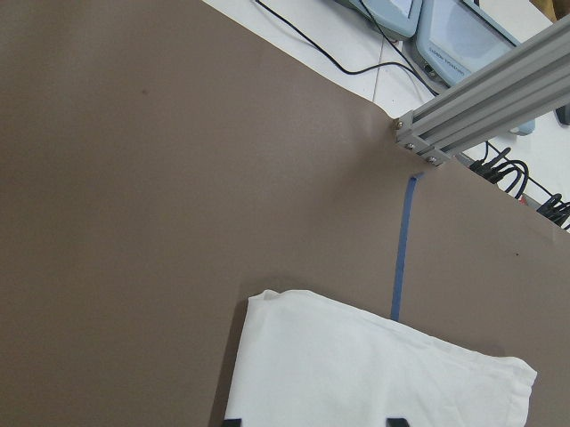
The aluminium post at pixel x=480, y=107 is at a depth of 380 millimetres.
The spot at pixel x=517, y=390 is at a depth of 442 millimetres.
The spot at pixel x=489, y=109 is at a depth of 376 millimetres.
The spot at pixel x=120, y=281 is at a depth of 277 millimetres.
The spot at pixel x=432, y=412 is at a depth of 377 millimetres.
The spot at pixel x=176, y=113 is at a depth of 332 millimetres.
